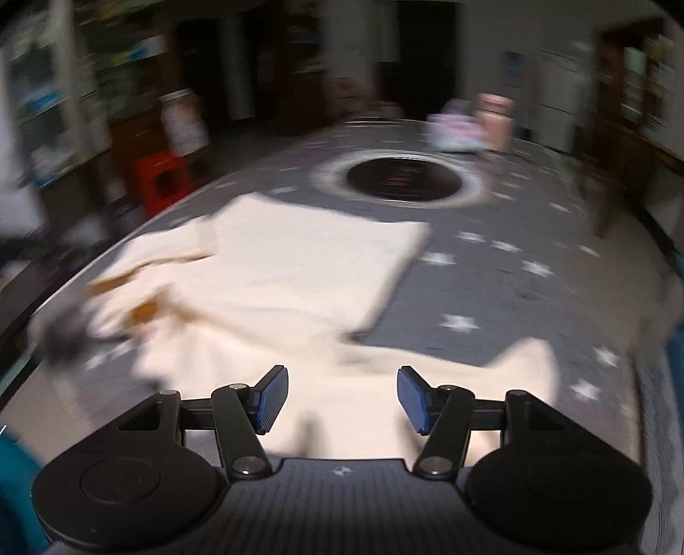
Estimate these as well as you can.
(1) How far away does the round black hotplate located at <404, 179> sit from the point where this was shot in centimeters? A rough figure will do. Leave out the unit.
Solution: 52
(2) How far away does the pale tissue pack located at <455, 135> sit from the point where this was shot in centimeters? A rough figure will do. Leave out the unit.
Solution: 62
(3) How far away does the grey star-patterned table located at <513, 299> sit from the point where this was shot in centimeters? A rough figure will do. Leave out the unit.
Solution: 28
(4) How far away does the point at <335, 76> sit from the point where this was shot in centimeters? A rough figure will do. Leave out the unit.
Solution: 349
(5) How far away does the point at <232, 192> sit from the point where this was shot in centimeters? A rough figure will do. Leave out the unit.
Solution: 52
